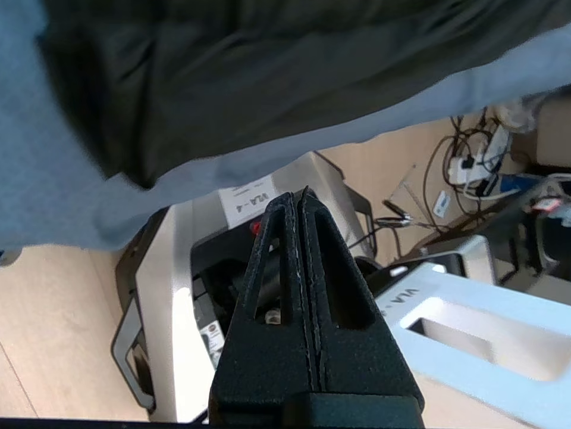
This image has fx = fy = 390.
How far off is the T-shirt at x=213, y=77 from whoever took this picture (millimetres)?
178 mm
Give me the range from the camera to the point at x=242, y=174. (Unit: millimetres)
334 mm
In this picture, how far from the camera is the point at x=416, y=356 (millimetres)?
359 mm
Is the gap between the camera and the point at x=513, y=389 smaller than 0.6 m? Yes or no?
yes
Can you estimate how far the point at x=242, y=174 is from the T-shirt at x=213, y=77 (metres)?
0.159 m
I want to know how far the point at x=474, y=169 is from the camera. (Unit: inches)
55.6 in
